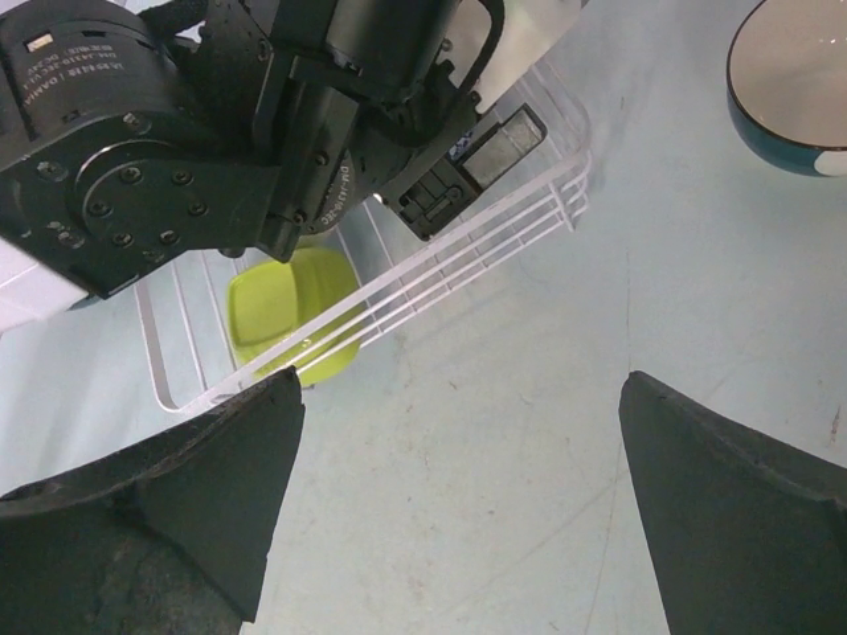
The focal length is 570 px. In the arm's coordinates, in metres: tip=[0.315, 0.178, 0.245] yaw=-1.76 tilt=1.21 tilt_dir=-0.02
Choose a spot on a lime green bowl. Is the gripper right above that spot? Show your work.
Lime green bowl: pixel (279, 294)
Spot straight below the gripper: (610, 442)
Offset right in the picture ≈ -0.203 m
Offset up in the picture ≈ 0.100 m
Picture right, in the arm's axes = (cos(yaw), sin(yaw)) = (cos(-1.76), sin(-1.76)) = (-0.188, -0.982)
Picture up, in the arm's axes = (-sin(yaw), cos(yaw)) = (0.982, -0.188)
Move = offset right · picture right + offset up · picture up = -0.203 · (-0.188, -0.982) + 0.100 · (0.982, -0.188) = (0.136, 0.181) m
Goal = tip + move = (0.315, 0.178) + (0.136, 0.181) = (0.451, 0.359) m
Distance to move = √(0.136² + 0.181²) = 0.226 m
Lined up (within 0.02 m)? 0.226 ≥ 0.02, so no
